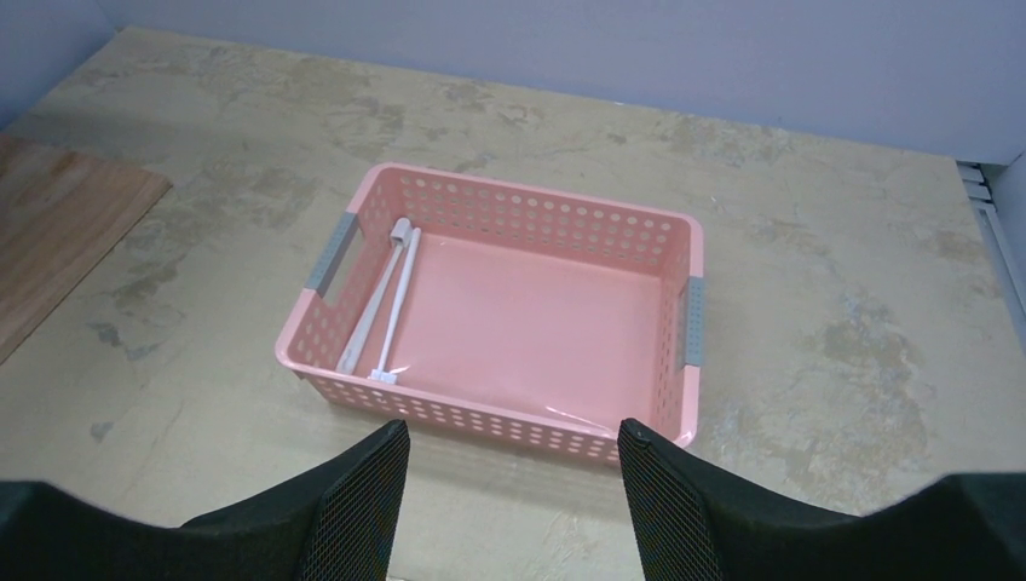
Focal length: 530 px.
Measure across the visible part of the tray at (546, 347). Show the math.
True size ≈ 29.6 cm
Edge pixels: (311, 276), (701, 349)
Apparent size = √((701 - 311)² + (349 - 276)²) = 397 px
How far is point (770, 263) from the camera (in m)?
0.53
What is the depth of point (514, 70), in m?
0.67
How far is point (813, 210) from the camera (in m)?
0.57
